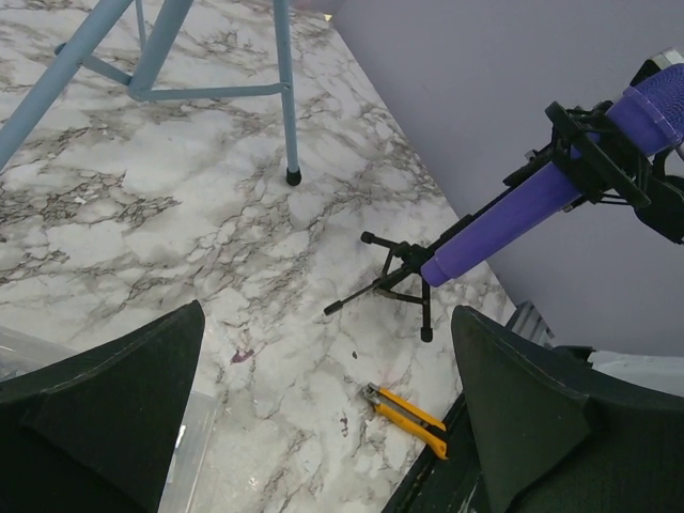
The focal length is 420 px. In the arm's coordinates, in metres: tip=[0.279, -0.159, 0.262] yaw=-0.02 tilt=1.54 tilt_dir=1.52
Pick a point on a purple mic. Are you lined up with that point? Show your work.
Purple mic: at (647, 114)
Where the gripper would land if lowered straight down: (127, 449)
Offset right in the picture ≈ 0.170 m
Offset up in the picture ≈ 0.157 m
Picture right, in the arm's axes = (cos(yaw), sin(yaw)) = (cos(-0.02), sin(-0.02)) = (1.000, -0.020)
Picture up, in the arm's axes = (-sin(yaw), cos(yaw)) = (0.020, 1.000)
Move = offset right × picture right + offset up × picture up = 0.170 × (1.000, -0.020) + 0.157 × (0.020, 1.000) = (0.173, 0.154) m
New position = tip + move = (0.279, -0.159) + (0.173, 0.154) = (0.452, -0.005) m
Distance to move = √(0.173² + 0.154²) = 0.232 m
Lined up (within 0.02 m)? 0.232 ≥ 0.02, so no
